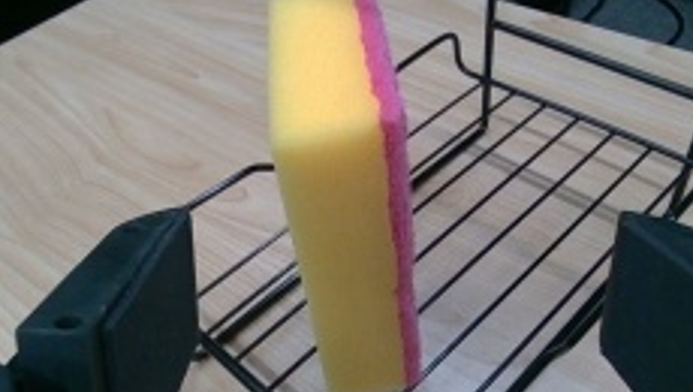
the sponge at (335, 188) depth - 15 cm
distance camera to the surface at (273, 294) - 29 cm
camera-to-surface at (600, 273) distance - 28 cm
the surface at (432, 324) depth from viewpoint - 27 cm
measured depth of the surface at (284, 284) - 30 cm
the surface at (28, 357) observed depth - 7 cm
